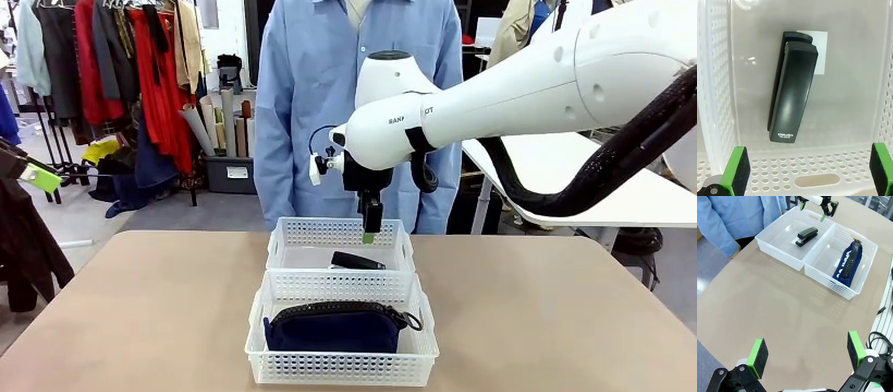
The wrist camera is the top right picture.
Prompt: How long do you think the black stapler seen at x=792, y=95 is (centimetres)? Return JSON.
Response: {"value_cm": 12.0}

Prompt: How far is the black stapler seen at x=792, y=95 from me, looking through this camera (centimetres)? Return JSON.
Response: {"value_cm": 21.6}

